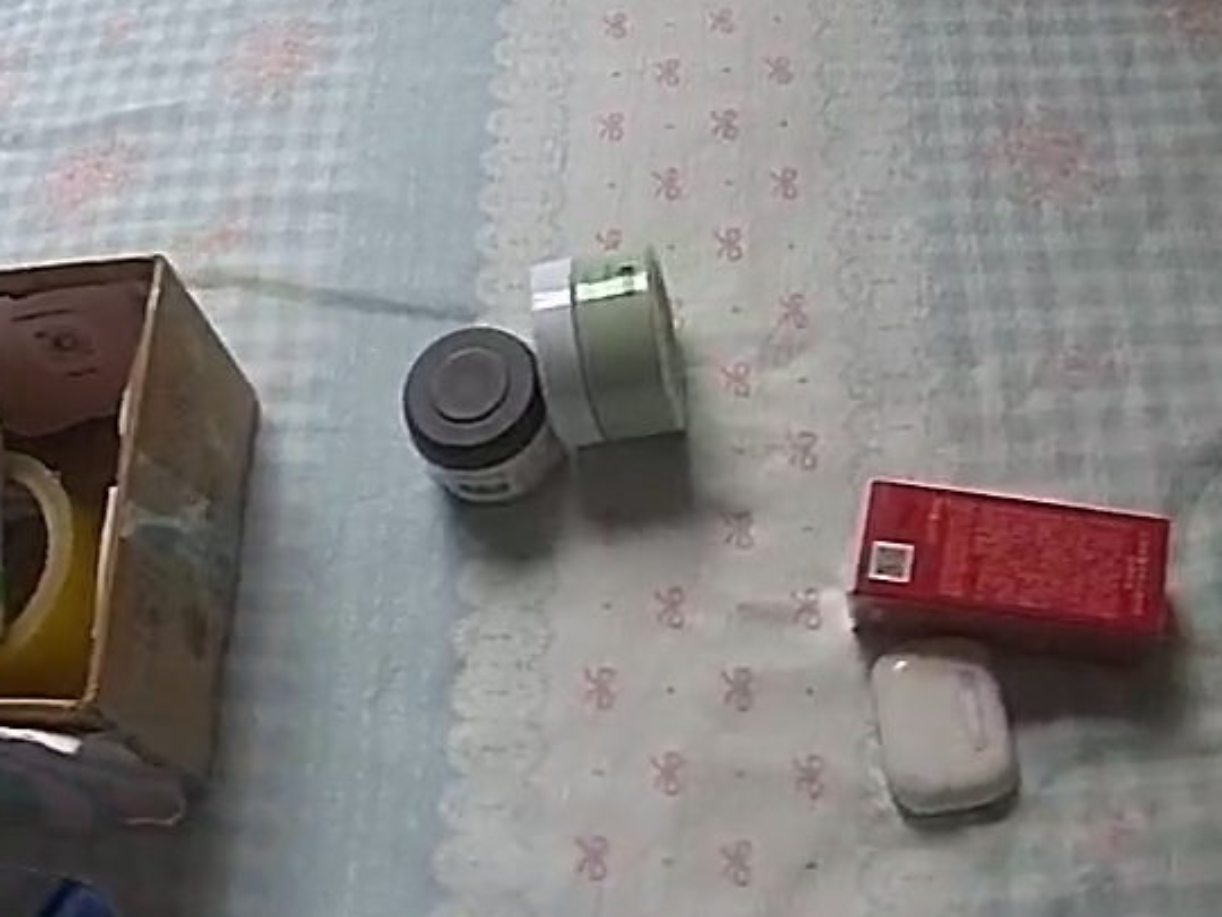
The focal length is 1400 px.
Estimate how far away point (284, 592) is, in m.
0.507
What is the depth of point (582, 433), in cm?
49.0
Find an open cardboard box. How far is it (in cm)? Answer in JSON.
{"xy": [175, 426], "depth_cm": 45.8}
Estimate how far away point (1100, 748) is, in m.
0.450
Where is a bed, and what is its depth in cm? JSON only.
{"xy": [1150, 82], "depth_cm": 56.2}
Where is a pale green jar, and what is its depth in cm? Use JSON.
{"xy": [612, 347], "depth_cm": 46.9}
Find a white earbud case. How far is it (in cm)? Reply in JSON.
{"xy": [942, 732], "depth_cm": 44.7}
